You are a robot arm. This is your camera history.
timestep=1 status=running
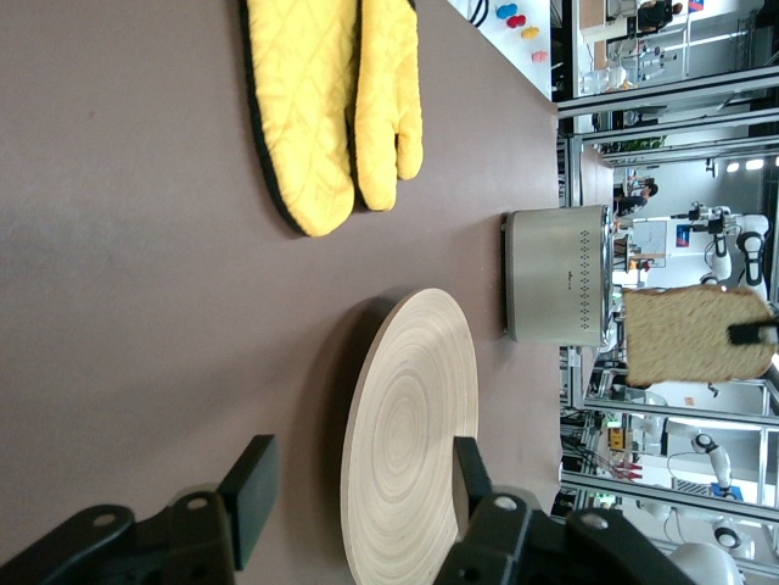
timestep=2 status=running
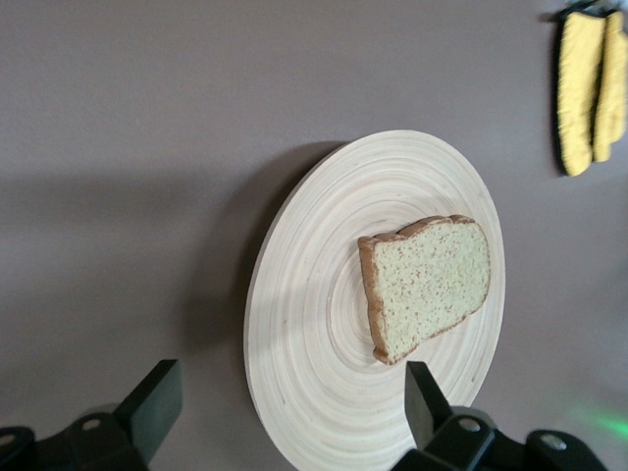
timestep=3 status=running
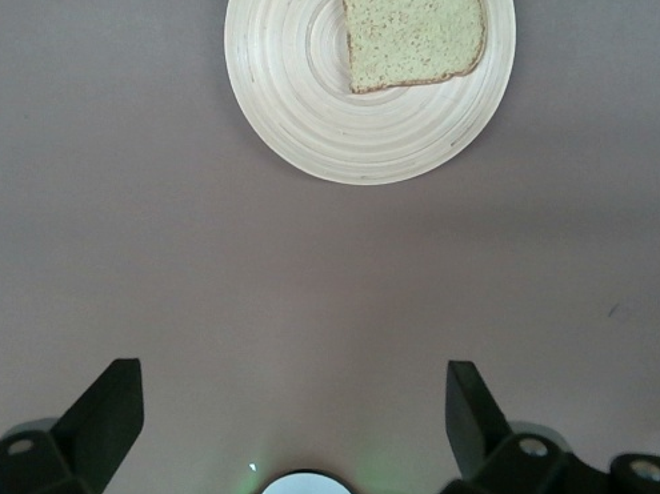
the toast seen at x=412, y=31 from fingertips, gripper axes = 98mm right, 199mm up and 385mm forward
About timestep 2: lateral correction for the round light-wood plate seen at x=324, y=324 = Right
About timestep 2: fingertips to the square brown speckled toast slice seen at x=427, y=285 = 111mm right, 5mm up and 185mm forward
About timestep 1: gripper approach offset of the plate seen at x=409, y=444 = 318mm
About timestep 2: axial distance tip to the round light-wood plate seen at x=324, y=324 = 143mm
